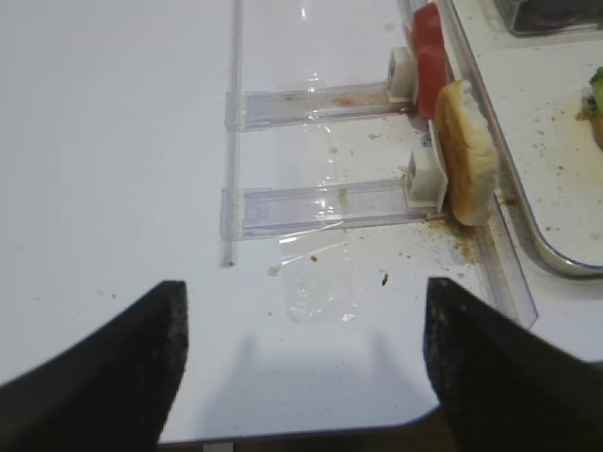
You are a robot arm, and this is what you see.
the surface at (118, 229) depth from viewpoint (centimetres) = 34.9
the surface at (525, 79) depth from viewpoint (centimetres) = 39.7
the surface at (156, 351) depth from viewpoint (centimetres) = 9.6
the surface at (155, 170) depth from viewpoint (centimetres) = 37.8
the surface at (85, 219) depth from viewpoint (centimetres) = 35.6
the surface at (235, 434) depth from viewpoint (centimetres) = 26.2
